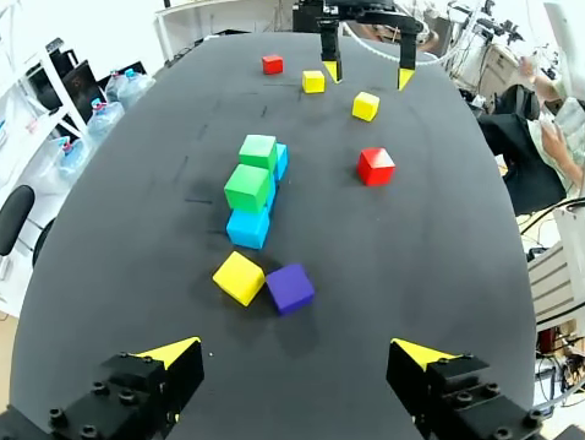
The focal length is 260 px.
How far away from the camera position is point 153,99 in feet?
1.404

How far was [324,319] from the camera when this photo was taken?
0.208m

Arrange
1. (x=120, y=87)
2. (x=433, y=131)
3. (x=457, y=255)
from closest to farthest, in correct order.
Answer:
(x=457, y=255) → (x=433, y=131) → (x=120, y=87)

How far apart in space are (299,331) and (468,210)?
250mm

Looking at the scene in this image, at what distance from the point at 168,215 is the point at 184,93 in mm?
294

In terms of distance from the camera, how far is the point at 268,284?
0.644 feet

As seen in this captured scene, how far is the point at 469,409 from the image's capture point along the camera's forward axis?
4.2 cm

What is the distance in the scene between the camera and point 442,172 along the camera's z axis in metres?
0.302

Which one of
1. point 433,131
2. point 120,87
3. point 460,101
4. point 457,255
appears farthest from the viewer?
point 120,87

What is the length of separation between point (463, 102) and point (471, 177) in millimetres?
253

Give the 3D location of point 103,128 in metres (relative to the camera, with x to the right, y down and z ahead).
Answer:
(-1.090, -0.570, 1.136)

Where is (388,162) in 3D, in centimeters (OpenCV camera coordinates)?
(10.5, -6.5, 26.6)

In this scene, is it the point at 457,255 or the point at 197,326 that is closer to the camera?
the point at 197,326

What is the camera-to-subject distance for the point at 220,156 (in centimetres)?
31.8

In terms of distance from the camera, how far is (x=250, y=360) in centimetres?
18.9

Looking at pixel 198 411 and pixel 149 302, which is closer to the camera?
pixel 198 411

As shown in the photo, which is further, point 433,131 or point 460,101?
point 460,101

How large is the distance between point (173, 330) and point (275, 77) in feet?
1.455

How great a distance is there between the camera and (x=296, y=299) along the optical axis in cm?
19.0

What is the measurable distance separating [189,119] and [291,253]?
28.7cm

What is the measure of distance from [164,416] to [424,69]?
2.375 feet

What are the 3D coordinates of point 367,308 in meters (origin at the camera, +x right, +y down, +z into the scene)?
(0.067, 0.077, 0.212)

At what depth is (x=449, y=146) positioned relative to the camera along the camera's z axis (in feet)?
1.095
